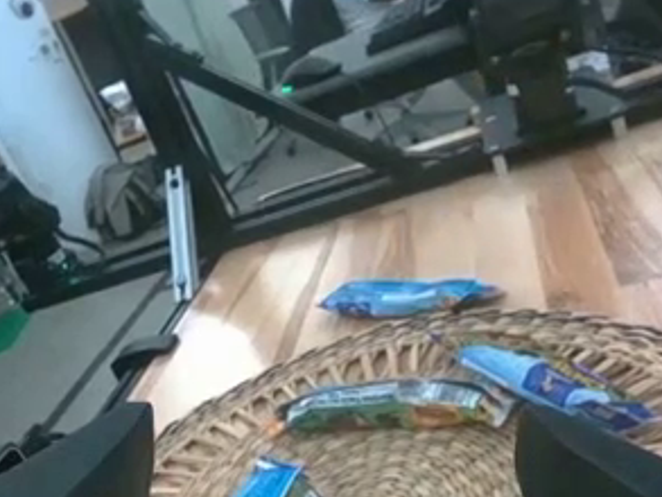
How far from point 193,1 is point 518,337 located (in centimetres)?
358.5

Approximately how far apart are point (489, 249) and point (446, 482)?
26.4 cm

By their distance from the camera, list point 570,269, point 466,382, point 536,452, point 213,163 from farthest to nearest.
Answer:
1. point 213,163
2. point 570,269
3. point 466,382
4. point 536,452

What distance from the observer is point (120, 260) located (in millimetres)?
855

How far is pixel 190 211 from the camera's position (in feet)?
2.605

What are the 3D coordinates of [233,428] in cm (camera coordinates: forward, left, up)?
(45.0, 6.1, -11.3)

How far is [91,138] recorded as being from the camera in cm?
371.8

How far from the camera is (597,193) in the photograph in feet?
1.968

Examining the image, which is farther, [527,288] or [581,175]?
[581,175]

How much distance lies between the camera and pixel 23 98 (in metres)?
3.411

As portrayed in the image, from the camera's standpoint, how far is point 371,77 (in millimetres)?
1269

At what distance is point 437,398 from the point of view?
1.240 feet

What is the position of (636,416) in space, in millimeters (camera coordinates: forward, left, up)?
(334, -135, -75)

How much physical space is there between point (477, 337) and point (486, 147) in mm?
327

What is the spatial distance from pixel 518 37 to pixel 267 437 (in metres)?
0.437

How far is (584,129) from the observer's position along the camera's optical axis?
710 mm

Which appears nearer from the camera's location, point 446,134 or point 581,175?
point 581,175

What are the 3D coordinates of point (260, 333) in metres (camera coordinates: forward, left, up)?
(0.583, 0.057, -0.068)

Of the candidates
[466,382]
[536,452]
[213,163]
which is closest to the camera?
[536,452]

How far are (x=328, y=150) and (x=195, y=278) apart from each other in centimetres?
22.9

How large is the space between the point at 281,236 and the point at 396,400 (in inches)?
17.15

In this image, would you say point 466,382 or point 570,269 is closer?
point 466,382

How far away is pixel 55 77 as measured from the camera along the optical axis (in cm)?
353.6
